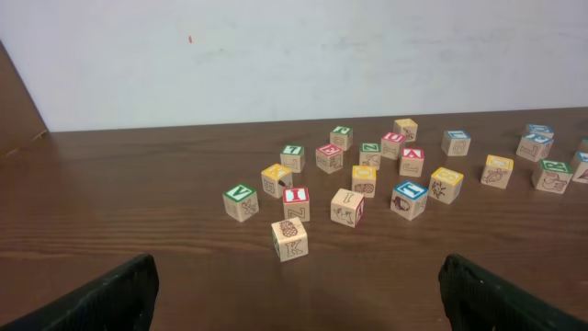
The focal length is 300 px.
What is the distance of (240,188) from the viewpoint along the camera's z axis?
1.211ft

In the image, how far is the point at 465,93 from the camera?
59.2 centimetres

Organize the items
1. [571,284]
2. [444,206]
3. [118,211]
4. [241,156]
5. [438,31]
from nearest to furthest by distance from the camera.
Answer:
1. [571,284]
2. [444,206]
3. [118,211]
4. [241,156]
5. [438,31]

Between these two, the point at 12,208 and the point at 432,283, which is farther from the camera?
the point at 12,208

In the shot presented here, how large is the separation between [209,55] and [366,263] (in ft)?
1.527

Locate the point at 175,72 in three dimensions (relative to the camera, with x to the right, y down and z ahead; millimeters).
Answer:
(-236, -182, 578)

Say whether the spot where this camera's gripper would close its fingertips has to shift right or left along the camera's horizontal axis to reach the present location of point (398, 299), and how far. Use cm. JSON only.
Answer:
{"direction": "right", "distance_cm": 9.1}

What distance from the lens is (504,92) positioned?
590 mm

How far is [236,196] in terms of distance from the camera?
356 mm

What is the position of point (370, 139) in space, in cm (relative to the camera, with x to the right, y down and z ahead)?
(13.2, -4.7, 52.9)

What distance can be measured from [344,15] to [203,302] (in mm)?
494

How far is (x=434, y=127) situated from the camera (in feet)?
1.837

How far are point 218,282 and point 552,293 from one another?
303 millimetres

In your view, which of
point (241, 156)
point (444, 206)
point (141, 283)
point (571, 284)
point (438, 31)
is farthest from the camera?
point (438, 31)

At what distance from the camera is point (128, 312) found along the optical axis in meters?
0.084

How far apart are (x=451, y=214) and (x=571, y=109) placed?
47.1 centimetres

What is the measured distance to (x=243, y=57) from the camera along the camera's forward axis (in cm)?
56.3

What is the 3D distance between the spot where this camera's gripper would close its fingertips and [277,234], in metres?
0.207

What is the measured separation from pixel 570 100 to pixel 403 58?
1.187ft

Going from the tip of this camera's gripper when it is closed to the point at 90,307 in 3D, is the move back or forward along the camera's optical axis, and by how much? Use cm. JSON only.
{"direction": "back", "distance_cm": 2.7}

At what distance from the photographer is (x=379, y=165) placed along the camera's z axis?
455 mm

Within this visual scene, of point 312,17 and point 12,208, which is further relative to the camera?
point 312,17

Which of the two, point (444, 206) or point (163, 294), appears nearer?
point (163, 294)

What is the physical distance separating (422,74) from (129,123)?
0.611m

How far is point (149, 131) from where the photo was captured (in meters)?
0.618

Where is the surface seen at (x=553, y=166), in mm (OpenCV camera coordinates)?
(324, 2, 372)

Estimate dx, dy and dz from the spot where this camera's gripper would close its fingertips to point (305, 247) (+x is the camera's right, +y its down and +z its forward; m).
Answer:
(0.010, 0.050, 0.210)
